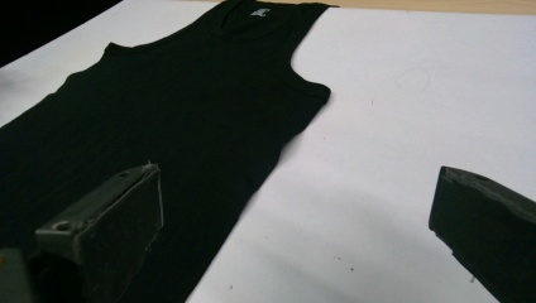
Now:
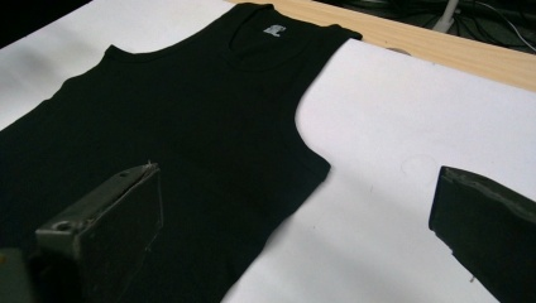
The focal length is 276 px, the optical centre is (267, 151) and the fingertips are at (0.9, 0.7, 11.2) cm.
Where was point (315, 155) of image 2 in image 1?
[314, 85]
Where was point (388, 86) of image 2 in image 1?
[371, 31]
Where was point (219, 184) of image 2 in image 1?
[227, 121]
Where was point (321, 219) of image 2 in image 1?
[329, 131]
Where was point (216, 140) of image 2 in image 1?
[219, 92]
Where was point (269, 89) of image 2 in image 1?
[263, 49]
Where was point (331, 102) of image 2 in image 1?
[322, 50]
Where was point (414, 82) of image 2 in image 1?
[393, 25]
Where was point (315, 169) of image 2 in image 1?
[316, 94]
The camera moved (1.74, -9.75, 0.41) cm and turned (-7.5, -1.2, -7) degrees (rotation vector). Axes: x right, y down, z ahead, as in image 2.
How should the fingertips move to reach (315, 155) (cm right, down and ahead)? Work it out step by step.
Same point in image 1: (314, 85)
Lens distortion: small
Without the rotation = (314, 85) rotated by (7.5, 1.2, 7) degrees = (332, 52)
Disparity in y = 52 − 155 = -103 px
Pixels from centre = 52 − 151 = -99 px
Depth = (focal length × move down − pixels from centre × move ahead) ÷ disparity = (276 × (-9.75) − (-99) × 0.41) ÷ (-103) = (-2691 − (-40.59)) ÷ (-103) = -2650.41 ÷ (-103) = 25.7 cm
Right of the camera = (x − centre x) × depth ÷ focal length = (315 − 267) × 25.7 ÷ 276 = 4.5 cm
Down from the camera = (y − centre y) × depth ÷ focal length = (155 − 151) × 25.7 ÷ 276 = 0.4 cm
Offset = (right, down, depth) − fingertips = (4.5, 0.4, 25.7) − (0.9, 0.7, 11.2) = (3.6, -0.3, 14.5) cm
Would closing now pinch that exact spot? no
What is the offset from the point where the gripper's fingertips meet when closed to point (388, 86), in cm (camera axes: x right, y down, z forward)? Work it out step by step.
Same point in image 1: (371, 31)
Lens distortion: small
Without the rotation = (371, 31) rotated by (7.5, 1.2, 7) degrees = (402, -1)
Disparity in y = -1 − 86 = -87 px
Pixels from centre = -1 − 151 = -152 px
Depth = (focal length × move down − pixels from centre × move ahead) ÷ disparity = (276 × (-9.75) − (-152) × 0.41) ÷ (-87) = (-2691 − (-62.32)) ÷ (-87) = -2628.68 ÷ (-87) = 30.2 cm
Right of the camera = (x − centre x) × depth ÷ focal length = (388 − 267) × 30.2 ÷ 276 = 13.2 cm
Down from the camera = (y − centre y) × depth ÷ focal length = (86 − 151) × 30.2 ÷ 276 = -7.1 cm
Offset = (right, down, depth) − fingertips = (13.2, -7.1, 30.2) − (0.9, 0.7, 11.2) = (12.3, -7.8, 19.0) cm
Would closing now pinch that exact spot? no
